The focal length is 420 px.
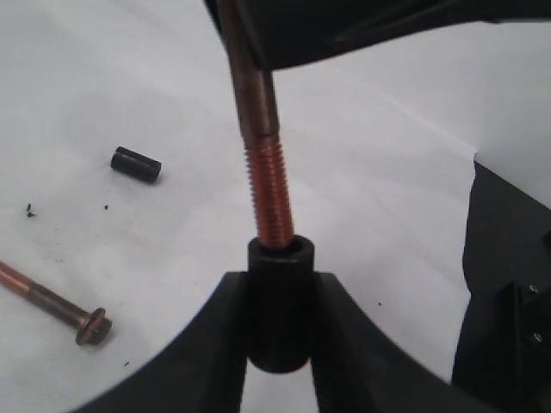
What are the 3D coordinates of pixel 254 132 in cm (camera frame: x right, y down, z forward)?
(-0.5, -1.2, 9.5)

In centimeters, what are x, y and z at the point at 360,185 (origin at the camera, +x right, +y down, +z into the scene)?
(9.2, -0.3, 46.7)

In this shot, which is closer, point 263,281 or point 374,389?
point 374,389

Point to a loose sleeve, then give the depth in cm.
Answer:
(136,164), 32.7 cm

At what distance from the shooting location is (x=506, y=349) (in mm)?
344

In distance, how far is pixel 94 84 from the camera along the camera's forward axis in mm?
415

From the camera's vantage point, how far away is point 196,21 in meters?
0.656

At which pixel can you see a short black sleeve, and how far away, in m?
(281, 321), 0.105 m

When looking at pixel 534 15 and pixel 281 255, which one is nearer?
pixel 534 15

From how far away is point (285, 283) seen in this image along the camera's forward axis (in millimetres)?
102

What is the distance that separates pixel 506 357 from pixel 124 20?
1.829 ft

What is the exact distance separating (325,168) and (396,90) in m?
0.244

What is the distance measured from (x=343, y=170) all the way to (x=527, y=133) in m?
0.282

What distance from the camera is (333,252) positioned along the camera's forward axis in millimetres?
363

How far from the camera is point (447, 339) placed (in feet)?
1.121

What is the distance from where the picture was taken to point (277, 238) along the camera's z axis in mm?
105

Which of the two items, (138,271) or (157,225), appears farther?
(157,225)

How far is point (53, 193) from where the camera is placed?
0.972 ft

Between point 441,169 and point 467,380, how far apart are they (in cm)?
32.8
